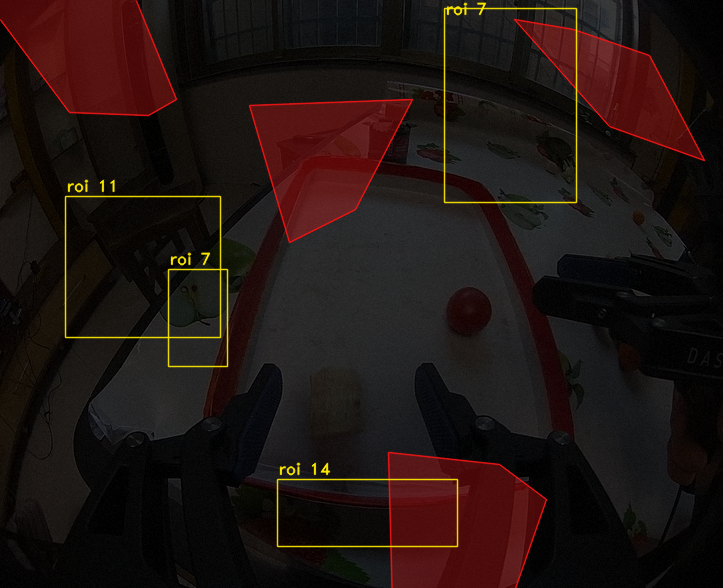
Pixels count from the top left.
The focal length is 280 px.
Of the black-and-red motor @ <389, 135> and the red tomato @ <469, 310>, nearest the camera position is the red tomato.
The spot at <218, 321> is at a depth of 7.3 in.
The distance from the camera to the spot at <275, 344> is 6.9 in.
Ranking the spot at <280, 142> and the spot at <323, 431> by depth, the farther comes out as the spot at <280, 142>.
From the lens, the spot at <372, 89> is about 43.9 in away.
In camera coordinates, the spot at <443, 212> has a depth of 10.9 in.
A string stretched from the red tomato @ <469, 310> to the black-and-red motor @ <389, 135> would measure 10.7 in.
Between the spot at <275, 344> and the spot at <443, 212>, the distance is 8.6 in.
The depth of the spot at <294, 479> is 4.9 in.
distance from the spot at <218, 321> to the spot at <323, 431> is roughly 4.5 in
